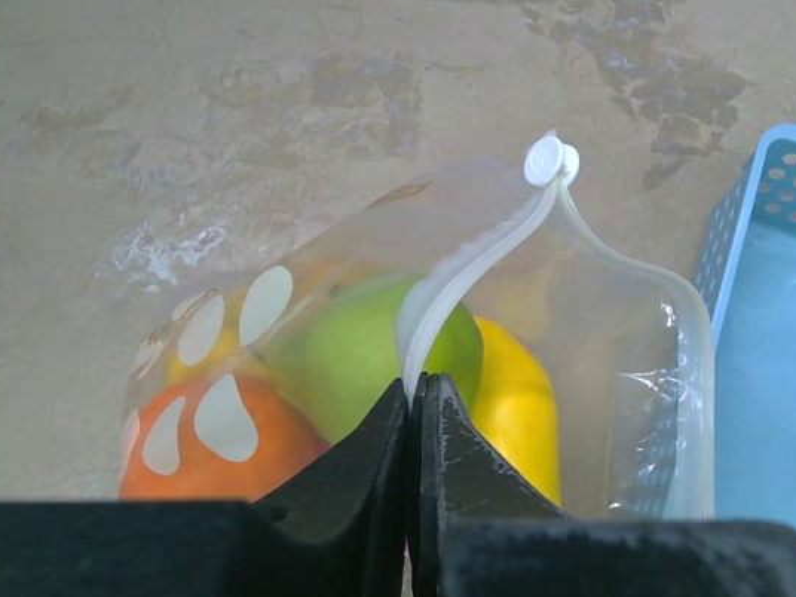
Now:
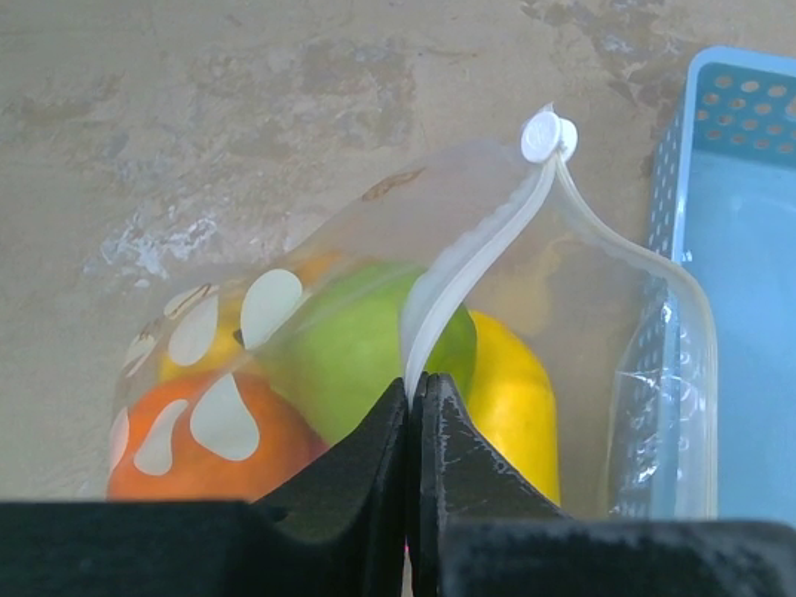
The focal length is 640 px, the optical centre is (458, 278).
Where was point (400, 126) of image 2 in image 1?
[406, 138]
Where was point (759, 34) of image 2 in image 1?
[758, 53]
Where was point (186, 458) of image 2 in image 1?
[192, 458]
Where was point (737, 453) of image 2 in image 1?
[735, 462]
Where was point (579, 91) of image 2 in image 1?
[582, 106]
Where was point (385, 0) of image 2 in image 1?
[393, 16]
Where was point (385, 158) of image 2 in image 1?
[391, 168]
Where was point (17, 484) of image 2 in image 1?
[25, 485]
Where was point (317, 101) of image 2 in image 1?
[325, 113]
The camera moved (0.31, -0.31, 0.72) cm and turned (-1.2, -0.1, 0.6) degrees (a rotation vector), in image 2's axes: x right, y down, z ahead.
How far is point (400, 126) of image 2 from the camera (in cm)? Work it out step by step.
In image 1: (406, 138)
Lens distortion: small
Without the rotation = (406, 138) rotated by (1.2, 0.1, -0.6) degrees = (405, 124)
Parallax in x = 405 - 400 = 5 px, too small to triangulate
Estimated depth: about 40.6 cm
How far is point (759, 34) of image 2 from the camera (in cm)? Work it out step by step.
In image 1: (758, 53)
Lens distortion: small
Without the rotation = (758, 53) rotated by (1.2, 0.1, -0.6) degrees = (759, 34)
Parallax in x = 759 - 759 = 0 px, too small to triangulate
Estimated depth: about 43.9 cm
